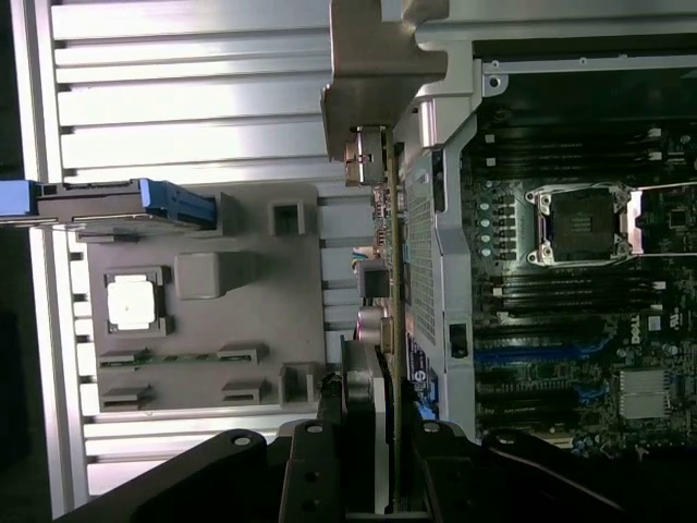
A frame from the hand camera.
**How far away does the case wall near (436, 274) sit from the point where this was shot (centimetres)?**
25.5cm.

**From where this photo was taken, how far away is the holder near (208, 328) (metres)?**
It's 0.406m away.

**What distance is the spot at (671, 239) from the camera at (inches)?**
Looks like 15.4in.

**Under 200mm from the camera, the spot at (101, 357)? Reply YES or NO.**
NO

